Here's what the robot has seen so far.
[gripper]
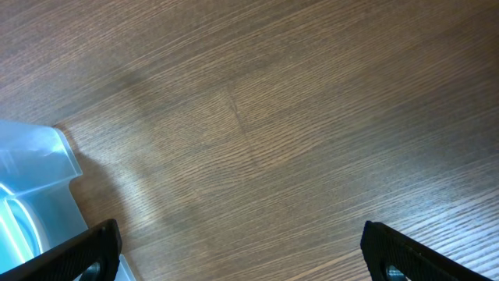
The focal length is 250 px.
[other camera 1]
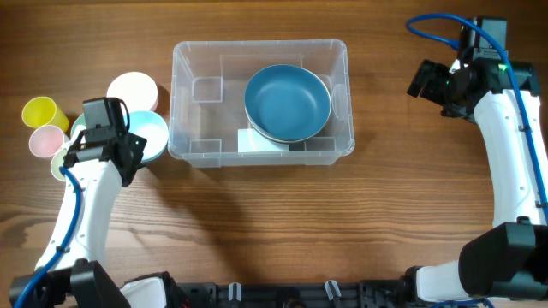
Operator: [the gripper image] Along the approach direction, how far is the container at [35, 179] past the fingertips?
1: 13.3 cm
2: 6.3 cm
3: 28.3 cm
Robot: 1
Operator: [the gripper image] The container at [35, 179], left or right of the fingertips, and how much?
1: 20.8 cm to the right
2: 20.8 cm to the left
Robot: 2
